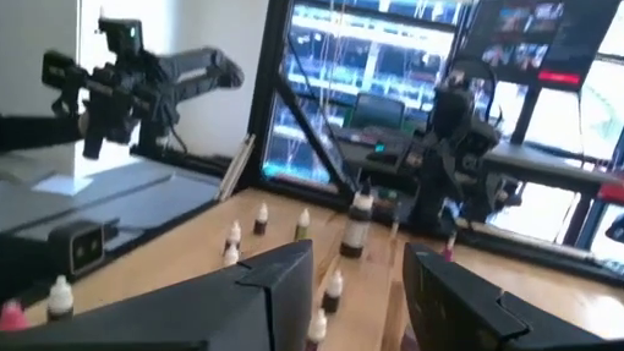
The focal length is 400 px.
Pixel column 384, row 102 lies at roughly 342 cm from the camera.
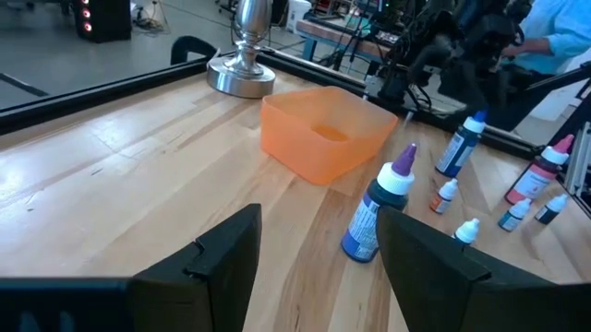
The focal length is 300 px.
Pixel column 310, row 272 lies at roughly 26 cm from the camera.
